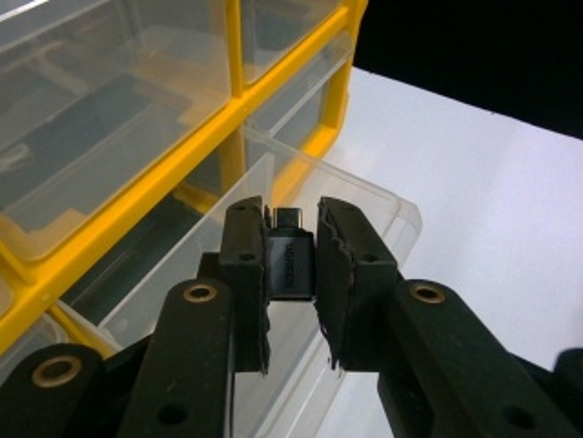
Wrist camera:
Q: At what distance from the camera does the organizer located at (141, 238) appear?
A: Maybe 0.259 m.
Q: Can you tell how far pixel (370, 192) is from the camera?
A: It's about 0.182 m away.
Q: Which of the two, pixel (128, 187) or pixel (341, 267), is further from the camera?
A: Pixel (128, 187) is the farther one.
